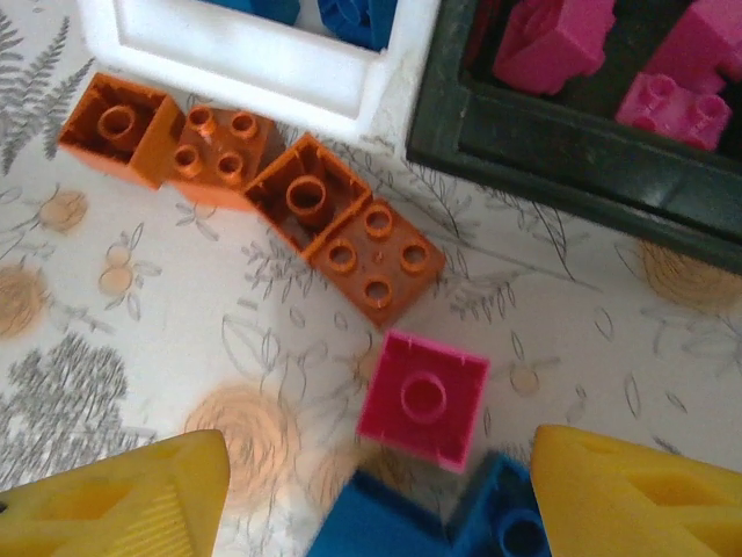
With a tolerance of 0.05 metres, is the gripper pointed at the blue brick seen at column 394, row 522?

Yes

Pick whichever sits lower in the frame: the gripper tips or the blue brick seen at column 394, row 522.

The blue brick seen at column 394, row 522

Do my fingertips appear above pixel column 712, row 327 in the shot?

No

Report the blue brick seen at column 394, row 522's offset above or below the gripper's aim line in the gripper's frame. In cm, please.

3 centimetres down

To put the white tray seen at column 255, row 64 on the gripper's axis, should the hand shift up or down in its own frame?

Up

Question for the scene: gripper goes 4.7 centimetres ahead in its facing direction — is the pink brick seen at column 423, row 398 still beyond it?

No

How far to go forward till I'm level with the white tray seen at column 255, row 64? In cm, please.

~9 centimetres

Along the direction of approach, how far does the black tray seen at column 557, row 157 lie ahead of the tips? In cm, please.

~6 centimetres

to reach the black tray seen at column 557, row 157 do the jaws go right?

Yes

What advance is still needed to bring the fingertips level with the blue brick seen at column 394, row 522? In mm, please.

~7 millimetres

